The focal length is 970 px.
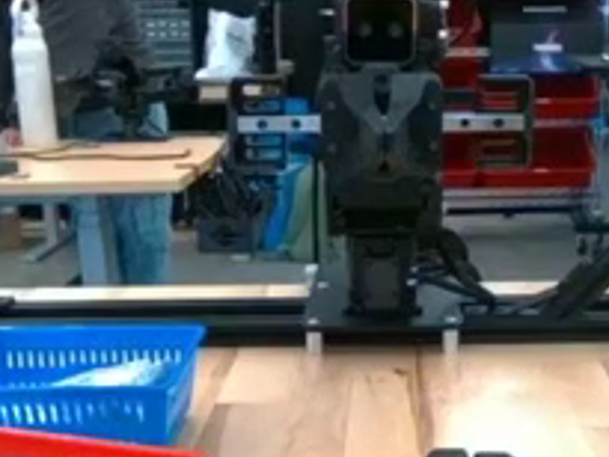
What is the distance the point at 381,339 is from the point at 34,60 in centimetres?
208.2

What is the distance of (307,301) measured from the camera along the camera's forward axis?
812 millimetres

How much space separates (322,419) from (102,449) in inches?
7.70

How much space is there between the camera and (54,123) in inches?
106.26

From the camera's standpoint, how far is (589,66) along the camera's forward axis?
3801 millimetres

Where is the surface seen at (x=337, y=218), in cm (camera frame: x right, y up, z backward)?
(2.7, 0.6, -75.8)

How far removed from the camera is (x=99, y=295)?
90.6 cm

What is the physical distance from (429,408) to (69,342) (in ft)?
0.803

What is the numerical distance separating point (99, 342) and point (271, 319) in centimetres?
18.4

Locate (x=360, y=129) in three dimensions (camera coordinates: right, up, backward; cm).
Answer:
(3.5, 5.8, -58.7)

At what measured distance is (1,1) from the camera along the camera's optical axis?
108.76 inches

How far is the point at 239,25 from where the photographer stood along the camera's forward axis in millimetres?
4083

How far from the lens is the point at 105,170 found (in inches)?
91.47

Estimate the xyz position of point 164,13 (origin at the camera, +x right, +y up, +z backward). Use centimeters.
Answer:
(-55.6, 86.3, -410.2)

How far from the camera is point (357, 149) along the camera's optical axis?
59.3 centimetres

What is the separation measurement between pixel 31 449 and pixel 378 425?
0.739 ft

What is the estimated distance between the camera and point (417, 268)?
841 millimetres

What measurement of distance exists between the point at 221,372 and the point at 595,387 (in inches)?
10.76
